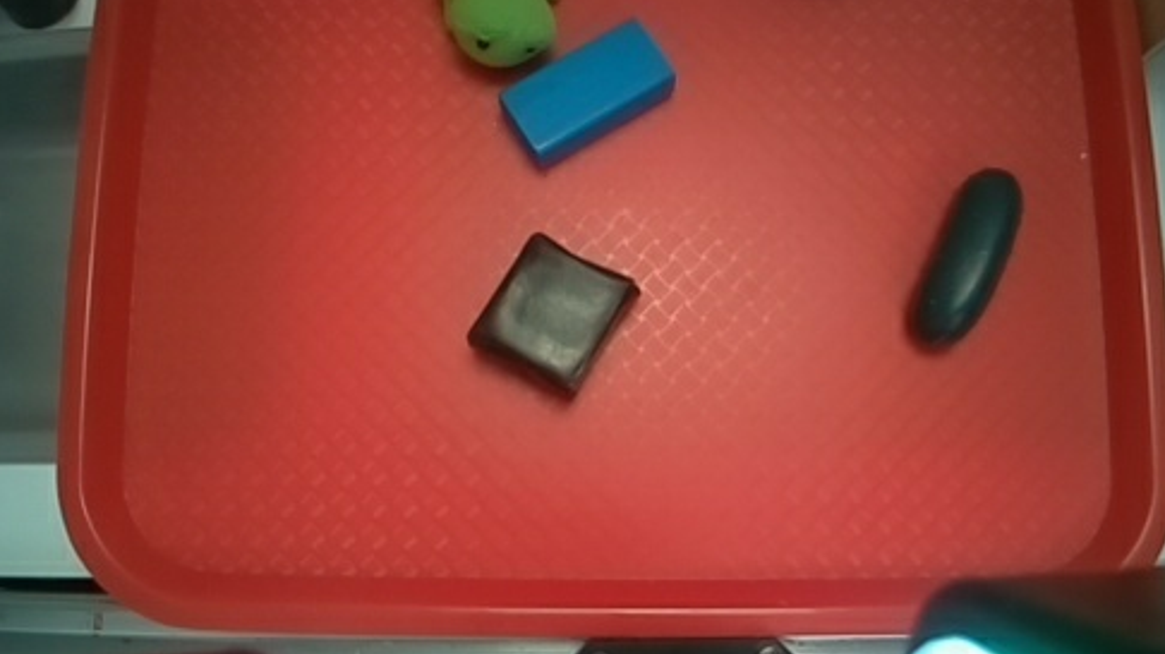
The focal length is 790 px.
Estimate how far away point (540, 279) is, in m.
0.276
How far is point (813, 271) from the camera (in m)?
0.300
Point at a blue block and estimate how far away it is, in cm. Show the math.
Position in the image: (586, 92)
Endpoints: (518, 133), (661, 49)
Size in the image = sqrt((661 - 518)**2 + (133 - 49)**2) = 166 px
Actual size ~ 6.2 cm
Depth = focal length * actual size / size in the image = 790 * 6.2 / 166 = 29.5 cm
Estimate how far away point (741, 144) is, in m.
0.303
